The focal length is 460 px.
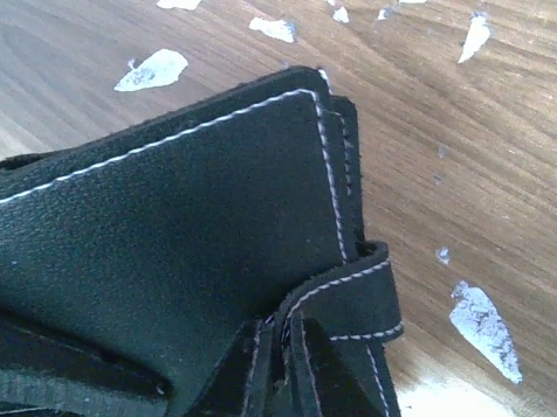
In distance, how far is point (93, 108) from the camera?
0.657 feet

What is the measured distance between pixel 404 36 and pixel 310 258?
0.097m

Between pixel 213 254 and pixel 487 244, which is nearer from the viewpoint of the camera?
pixel 213 254

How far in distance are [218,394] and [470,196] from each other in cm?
10.2

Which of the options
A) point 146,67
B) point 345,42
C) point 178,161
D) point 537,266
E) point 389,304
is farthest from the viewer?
point 146,67

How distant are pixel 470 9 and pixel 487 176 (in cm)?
5.2

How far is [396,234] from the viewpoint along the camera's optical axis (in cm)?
14.5

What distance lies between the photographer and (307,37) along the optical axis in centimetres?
15.9

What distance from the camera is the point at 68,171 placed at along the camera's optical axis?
7.0cm

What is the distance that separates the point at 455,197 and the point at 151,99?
124 mm

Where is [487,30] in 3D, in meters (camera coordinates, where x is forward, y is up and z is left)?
(0.135, 0.054, -0.063)

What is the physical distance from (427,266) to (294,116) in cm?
9.1

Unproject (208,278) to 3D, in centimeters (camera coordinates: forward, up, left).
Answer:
(8.2, -1.2, 1.2)

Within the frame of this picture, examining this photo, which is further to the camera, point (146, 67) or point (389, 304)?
point (146, 67)

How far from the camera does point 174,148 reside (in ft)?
0.229

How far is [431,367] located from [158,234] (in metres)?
0.102

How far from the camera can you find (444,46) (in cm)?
14.0

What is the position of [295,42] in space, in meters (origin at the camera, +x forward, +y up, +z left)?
(0.161, 0.059, -0.006)

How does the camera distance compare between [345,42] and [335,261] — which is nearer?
[335,261]

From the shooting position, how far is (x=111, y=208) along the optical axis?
0.241ft

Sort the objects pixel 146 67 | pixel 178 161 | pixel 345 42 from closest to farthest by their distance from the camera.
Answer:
1. pixel 178 161
2. pixel 345 42
3. pixel 146 67

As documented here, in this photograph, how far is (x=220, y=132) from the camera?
0.069 meters

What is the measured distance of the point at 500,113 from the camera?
13.3cm
